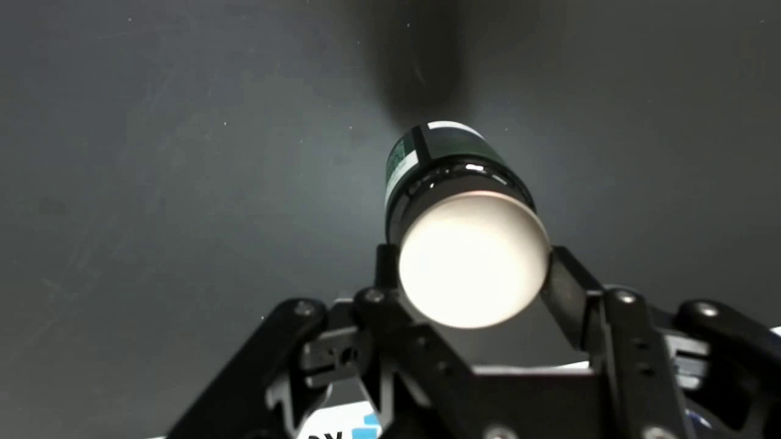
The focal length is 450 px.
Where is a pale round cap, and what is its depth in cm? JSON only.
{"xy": [476, 244], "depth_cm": 15.5}
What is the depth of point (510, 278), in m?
0.16
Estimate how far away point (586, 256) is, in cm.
38.9
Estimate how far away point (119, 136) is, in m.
0.34
